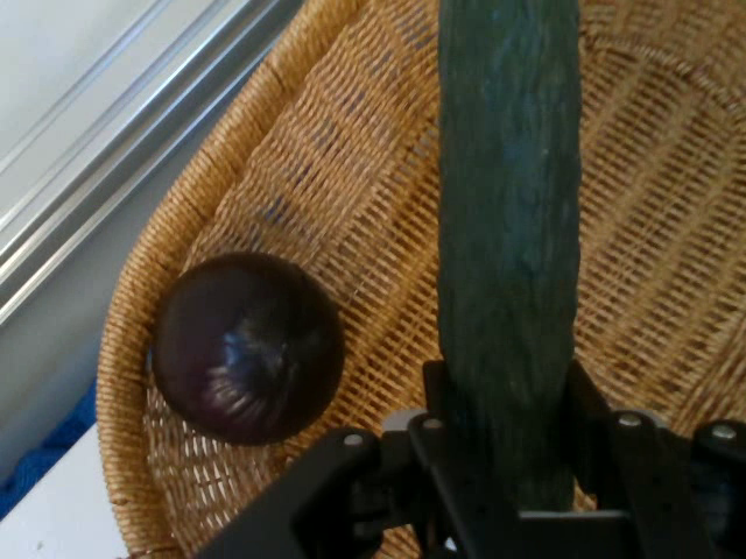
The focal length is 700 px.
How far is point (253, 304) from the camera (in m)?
0.267
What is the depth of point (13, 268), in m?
0.416
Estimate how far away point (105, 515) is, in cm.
37.6
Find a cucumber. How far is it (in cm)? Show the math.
Location: (509, 233)
Edges: (440, 255), (578, 255)
Size in the image = 578 - 440 = 138 px
Actual size ~ 3.0 cm
Depth = focal length * actual size / size in the image = 700 * 3.0 / 138 = 15.2 cm
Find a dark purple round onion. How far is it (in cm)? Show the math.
Location: (247, 347)
Edges: (156, 316), (339, 380)
Size in the image = sqrt((339 - 156)**2 + (380 - 316)**2) = 194 px
Actual size ~ 7.7 cm
Depth = focal length * actual size / size in the image = 700 * 7.7 / 194 = 27.8 cm
